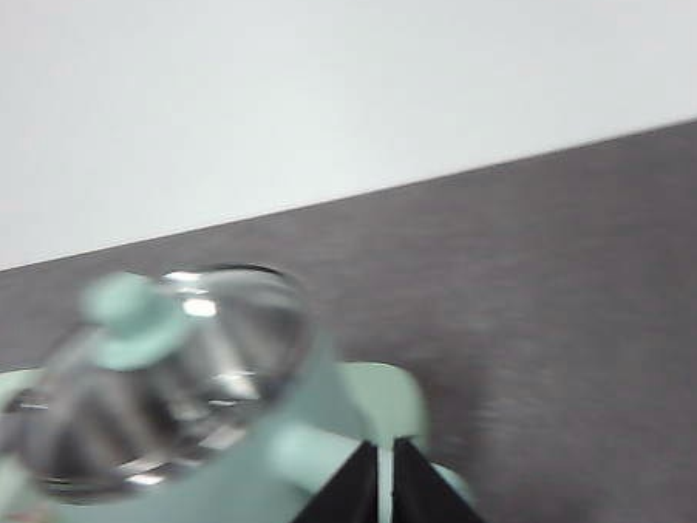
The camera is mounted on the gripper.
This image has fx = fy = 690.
Quick one: how much further out is the point at (258, 33) than the point at (351, 367)? ~30.5 cm.
Give me the direct distance from the point at (626, 328) to the point at (351, 367). ~18.7 cm.
What's the front-to-back distance from the point at (135, 341) to the point at (626, 328), relative to the camera? ~13.2 cm.
Estimate the distance from the camera to the point at (433, 104). ~73.3 cm.
